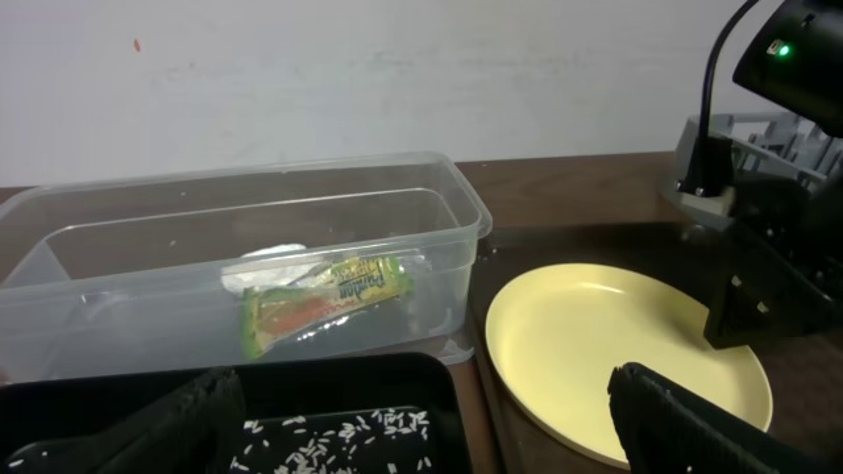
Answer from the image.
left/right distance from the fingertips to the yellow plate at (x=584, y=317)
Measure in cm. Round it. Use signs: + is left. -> -13
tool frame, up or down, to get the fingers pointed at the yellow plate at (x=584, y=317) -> down
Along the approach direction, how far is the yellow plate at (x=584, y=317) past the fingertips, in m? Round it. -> 0.21
